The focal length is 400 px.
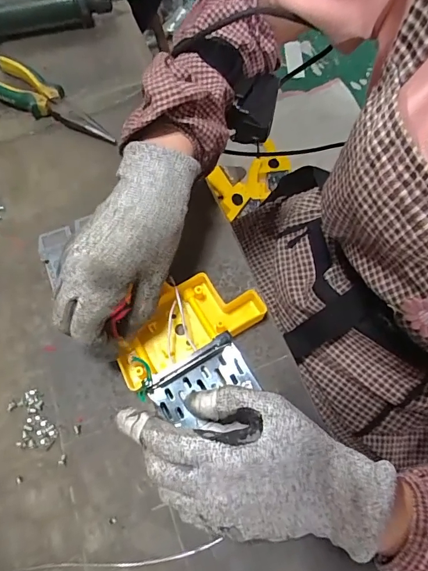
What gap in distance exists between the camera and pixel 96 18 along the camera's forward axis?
520mm

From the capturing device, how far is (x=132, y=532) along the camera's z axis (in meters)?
0.29

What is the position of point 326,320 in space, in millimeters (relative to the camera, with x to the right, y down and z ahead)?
(126, 39, 451)

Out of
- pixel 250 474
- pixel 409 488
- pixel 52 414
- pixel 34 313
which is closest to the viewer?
pixel 250 474

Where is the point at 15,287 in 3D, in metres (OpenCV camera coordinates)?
(-0.185, 0.002, 0.376)

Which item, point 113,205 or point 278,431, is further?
point 113,205

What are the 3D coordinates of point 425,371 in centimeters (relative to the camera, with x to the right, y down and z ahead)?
(23.2, 9.5, 44.2)

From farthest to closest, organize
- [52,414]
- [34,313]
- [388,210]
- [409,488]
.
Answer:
[34,313] → [52,414] → [388,210] → [409,488]

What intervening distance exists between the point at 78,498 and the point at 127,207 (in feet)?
0.71

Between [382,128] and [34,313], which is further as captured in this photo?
[34,313]

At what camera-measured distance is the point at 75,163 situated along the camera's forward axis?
0.43 m

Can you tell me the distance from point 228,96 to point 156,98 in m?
0.07

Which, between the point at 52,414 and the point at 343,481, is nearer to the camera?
the point at 343,481

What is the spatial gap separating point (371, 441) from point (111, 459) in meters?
0.34

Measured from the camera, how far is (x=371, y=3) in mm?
268

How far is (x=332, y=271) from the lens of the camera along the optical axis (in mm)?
460

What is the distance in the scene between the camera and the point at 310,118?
1298 millimetres

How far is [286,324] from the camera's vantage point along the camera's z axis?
523mm

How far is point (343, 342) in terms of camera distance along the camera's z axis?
0.47m

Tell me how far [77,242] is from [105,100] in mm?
262

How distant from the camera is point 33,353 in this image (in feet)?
1.15

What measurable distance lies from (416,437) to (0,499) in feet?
1.54

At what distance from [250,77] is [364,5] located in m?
0.12
